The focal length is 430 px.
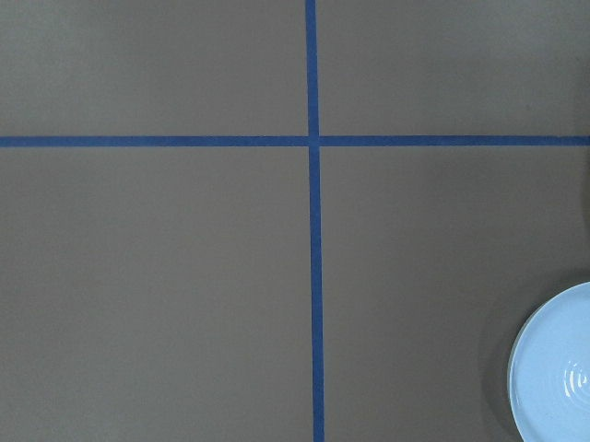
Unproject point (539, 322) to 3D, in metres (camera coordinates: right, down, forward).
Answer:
(0.222, 0.091, 0.387)

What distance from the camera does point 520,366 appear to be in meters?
0.39

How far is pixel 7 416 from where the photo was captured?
14.65 inches

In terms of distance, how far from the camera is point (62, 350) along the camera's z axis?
1.236ft

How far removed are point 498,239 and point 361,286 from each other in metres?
0.14

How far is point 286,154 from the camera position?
394 millimetres

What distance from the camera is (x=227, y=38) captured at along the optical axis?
1.301 ft

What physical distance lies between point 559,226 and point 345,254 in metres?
0.20

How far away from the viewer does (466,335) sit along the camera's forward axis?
39.3 centimetres

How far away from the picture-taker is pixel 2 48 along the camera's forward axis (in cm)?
38.7

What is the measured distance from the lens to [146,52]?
39.3 cm

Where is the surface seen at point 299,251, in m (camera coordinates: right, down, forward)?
(0.004, 0.026, 0.390)

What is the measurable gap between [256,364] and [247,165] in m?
0.18

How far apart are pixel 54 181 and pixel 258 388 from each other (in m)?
0.26

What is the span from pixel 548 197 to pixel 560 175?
0.082 ft

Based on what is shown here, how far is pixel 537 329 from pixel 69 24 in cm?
51.1

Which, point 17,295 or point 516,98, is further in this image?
point 516,98

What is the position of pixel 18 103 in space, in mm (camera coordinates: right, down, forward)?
(-250, -108, 385)

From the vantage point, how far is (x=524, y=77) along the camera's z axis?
1.337ft
